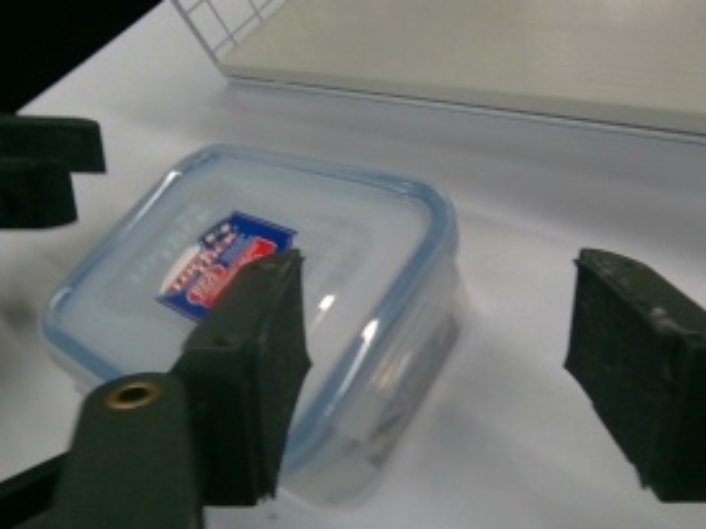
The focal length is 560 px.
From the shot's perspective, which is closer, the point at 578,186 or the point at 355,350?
the point at 355,350

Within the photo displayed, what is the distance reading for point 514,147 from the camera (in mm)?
225

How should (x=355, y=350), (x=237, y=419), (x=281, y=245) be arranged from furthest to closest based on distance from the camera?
(x=281, y=245) > (x=355, y=350) > (x=237, y=419)

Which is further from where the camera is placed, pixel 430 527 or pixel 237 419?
pixel 430 527

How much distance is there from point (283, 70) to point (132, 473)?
30.2 cm

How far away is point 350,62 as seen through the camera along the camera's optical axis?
302mm

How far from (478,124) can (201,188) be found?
122 millimetres

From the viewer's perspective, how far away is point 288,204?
171mm

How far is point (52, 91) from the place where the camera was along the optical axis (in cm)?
52.3

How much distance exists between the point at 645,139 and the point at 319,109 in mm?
173

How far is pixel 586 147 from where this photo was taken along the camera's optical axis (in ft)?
0.680

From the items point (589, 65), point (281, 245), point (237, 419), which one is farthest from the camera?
point (589, 65)

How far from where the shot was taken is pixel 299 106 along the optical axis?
320mm

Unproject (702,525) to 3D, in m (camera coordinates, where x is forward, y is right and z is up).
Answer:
(0.119, 0.080, -0.060)

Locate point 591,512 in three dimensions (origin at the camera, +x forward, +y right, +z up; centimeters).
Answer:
(13.1, 5.9, -6.2)

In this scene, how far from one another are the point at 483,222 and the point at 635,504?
11.0 centimetres

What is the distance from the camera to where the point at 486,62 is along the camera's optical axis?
0.827ft

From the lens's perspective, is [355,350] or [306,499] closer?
[355,350]

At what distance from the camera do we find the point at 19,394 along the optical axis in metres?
0.260

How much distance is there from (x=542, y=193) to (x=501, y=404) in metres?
0.084

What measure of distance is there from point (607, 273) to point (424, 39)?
22.9cm

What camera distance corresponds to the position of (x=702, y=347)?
0.068 meters

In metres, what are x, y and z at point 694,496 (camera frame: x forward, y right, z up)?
(0.076, 0.050, -0.034)
